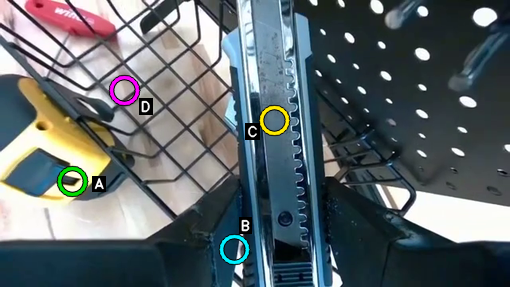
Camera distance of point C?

9.3 centimetres.

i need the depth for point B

8.8 centimetres.

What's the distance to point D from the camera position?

25.6 centimetres.

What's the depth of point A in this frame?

16.7 centimetres.

